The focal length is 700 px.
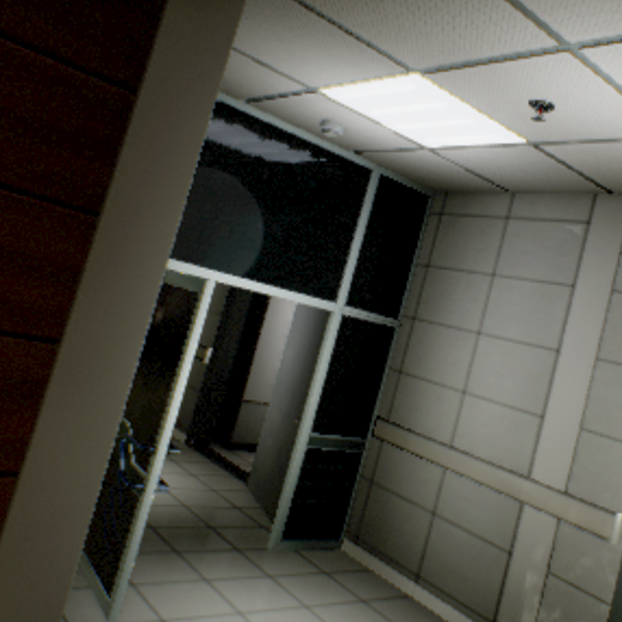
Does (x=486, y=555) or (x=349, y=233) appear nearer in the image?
(x=486, y=555)

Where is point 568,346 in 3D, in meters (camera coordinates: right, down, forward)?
(1.85, 0.26, 4.70)

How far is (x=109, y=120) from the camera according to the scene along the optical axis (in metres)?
2.85

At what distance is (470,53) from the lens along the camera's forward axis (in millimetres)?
3098

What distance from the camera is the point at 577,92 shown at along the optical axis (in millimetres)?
3128

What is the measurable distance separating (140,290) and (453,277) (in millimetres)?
3451

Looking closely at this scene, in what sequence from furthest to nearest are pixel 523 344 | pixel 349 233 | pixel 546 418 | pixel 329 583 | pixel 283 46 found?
1. pixel 349 233
2. pixel 329 583
3. pixel 523 344
4. pixel 546 418
5. pixel 283 46

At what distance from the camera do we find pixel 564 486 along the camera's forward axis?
4.52 metres

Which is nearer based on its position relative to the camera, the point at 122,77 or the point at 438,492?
the point at 122,77

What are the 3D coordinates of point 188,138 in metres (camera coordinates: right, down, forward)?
(-0.47, -0.72, 2.98)

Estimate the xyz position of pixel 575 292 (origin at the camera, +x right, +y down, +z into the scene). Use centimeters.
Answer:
(192, -13, 475)

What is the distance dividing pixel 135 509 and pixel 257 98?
2.79 metres

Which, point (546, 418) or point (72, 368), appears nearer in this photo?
point (72, 368)

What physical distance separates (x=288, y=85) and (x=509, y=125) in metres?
1.46

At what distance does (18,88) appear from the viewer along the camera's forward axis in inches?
106

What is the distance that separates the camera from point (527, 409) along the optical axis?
4.93m

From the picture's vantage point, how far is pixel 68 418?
292 centimetres

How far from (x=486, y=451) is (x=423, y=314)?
142 centimetres

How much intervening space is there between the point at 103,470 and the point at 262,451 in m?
4.46

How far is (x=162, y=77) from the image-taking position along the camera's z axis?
2.89 m

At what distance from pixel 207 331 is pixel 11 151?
6.72 m

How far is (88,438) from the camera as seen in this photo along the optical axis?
2.97 metres

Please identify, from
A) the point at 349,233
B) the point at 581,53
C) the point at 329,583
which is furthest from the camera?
the point at 349,233
